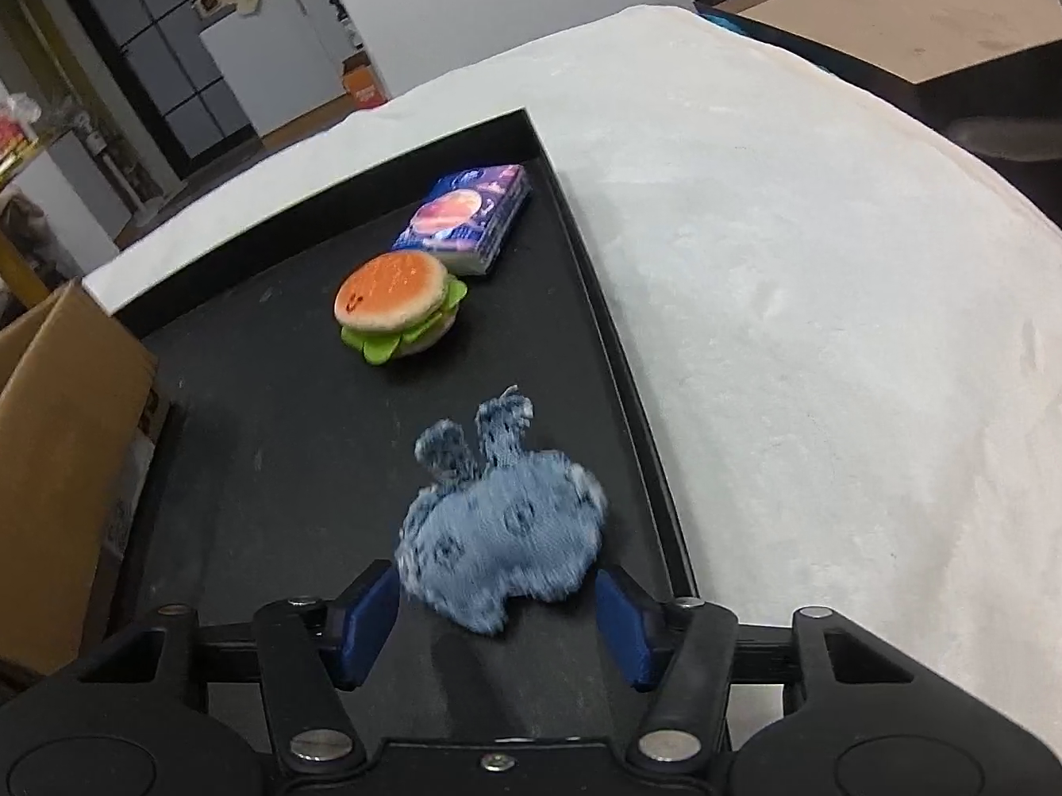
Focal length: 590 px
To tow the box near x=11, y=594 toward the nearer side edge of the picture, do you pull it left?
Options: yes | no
yes
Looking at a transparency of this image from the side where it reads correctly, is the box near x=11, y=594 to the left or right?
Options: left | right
left
